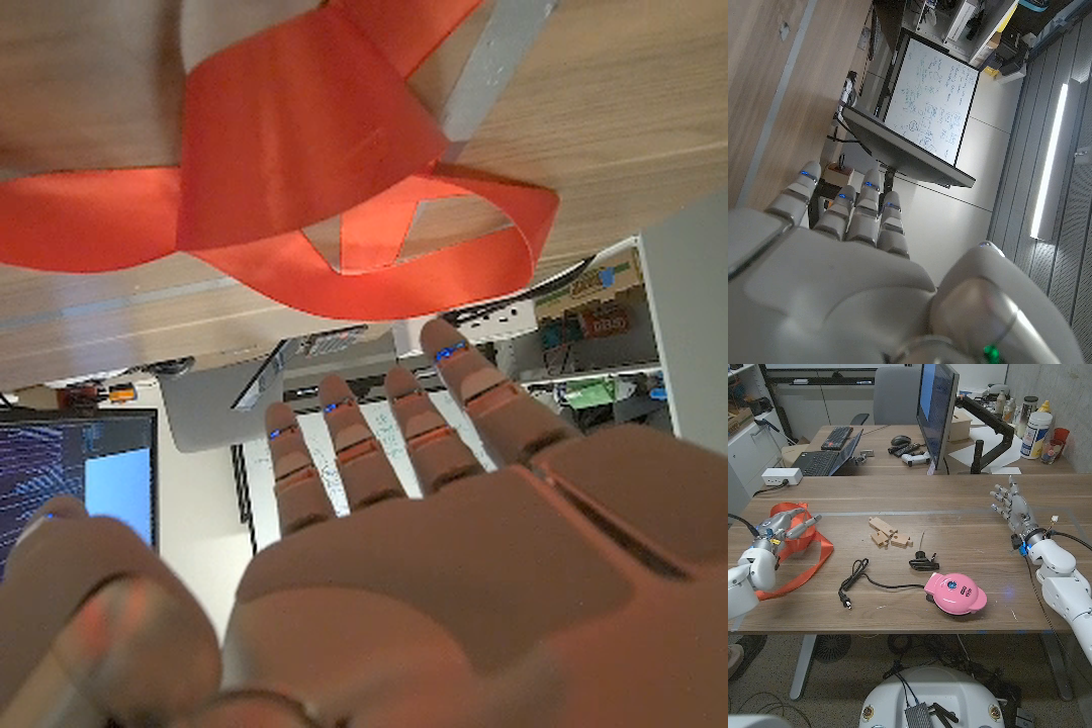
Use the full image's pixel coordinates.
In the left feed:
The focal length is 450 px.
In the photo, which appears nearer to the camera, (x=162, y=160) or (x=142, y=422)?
(x=162, y=160)

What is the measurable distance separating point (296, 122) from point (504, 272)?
224 millimetres

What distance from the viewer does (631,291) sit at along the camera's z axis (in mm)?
1814

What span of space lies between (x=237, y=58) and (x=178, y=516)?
7.368 ft

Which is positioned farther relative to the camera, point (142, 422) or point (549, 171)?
point (142, 422)

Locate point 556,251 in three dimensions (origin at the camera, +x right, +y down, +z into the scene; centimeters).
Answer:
(15.3, -8.4, 41.3)

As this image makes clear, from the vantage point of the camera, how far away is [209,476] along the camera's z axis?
2.059 metres

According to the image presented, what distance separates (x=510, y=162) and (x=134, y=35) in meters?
0.170

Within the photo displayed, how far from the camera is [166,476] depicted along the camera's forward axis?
79.57 inches

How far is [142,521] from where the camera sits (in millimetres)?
1021

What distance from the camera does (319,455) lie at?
1988 mm

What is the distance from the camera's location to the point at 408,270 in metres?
0.329

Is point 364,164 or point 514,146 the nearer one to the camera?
point 364,164

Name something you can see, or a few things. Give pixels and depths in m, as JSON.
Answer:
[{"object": "ribbon", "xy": [258, 185], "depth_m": 0.112}]

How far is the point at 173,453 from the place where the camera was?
203.3 cm

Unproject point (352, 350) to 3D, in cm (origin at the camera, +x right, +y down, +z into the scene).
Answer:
(-6.9, -5.2, 209.9)

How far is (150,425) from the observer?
1.070m

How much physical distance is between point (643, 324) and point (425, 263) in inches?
75.12
